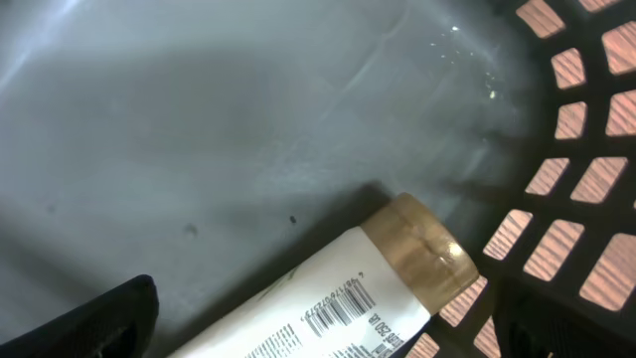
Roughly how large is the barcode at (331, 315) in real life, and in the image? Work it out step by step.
Actual size: about 2.4 cm
Endpoints: (313, 330), (365, 290)
Size in the image = sqrt((365 - 313)^2 + (330 - 290)^2) = 66 px
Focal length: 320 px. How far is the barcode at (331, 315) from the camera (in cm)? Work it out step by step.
Depth = focal length * actual size / size in the image = 320 * 2.4 / 66 = 11.6 cm
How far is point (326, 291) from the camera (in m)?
0.120
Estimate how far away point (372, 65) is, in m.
0.166
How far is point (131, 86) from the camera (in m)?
0.152
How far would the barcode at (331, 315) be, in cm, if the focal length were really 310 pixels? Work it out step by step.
Depth = focal length * actual size / size in the image = 310 * 2.4 / 66 = 11.3 cm
